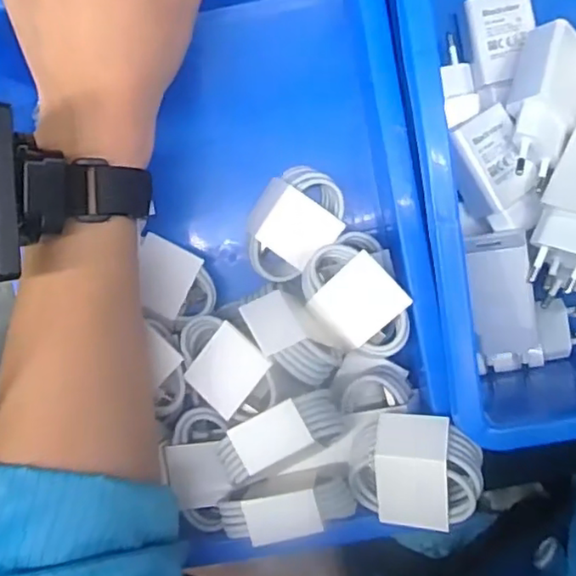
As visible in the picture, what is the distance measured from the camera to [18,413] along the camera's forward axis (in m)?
0.27

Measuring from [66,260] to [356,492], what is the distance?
18.0cm

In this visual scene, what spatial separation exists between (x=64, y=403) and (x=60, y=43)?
6.24 inches

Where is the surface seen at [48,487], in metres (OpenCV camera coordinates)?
(-0.101, 0.084, 0.257)

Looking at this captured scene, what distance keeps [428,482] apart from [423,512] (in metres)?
0.02

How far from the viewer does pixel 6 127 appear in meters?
0.24

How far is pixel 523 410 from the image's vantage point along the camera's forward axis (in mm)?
341

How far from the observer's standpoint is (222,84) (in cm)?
35.3

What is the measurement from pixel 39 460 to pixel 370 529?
165 millimetres

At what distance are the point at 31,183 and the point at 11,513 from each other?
0.14m

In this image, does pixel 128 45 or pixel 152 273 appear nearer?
pixel 128 45

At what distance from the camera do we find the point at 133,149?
276mm

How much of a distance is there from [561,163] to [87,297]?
0.769ft

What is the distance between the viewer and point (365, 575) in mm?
565

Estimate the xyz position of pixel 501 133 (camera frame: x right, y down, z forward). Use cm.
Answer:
(10.7, -7.7, 30.5)

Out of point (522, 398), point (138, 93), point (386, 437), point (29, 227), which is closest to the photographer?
point (29, 227)

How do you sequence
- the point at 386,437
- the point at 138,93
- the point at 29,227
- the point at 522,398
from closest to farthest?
the point at 29,227 < the point at 138,93 < the point at 386,437 < the point at 522,398

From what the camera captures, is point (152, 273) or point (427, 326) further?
point (152, 273)

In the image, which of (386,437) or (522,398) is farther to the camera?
(522,398)

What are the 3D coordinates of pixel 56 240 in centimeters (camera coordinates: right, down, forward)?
(-10.4, -2.2, 27.4)

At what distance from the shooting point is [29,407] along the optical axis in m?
0.27

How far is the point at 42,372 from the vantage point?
26.9 cm

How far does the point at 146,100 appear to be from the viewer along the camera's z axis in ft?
0.91
